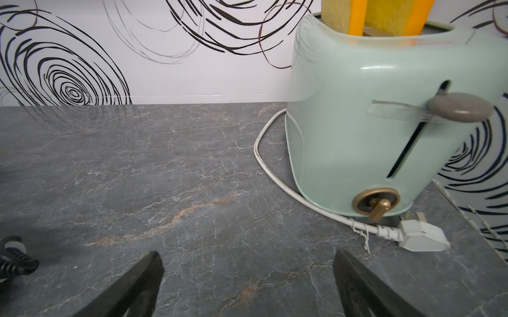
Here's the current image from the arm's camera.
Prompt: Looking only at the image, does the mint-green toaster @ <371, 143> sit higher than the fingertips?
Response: yes

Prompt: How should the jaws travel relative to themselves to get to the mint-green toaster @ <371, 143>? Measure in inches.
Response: 4 right / 1 up / 3 forward

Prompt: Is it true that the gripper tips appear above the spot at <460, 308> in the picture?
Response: yes

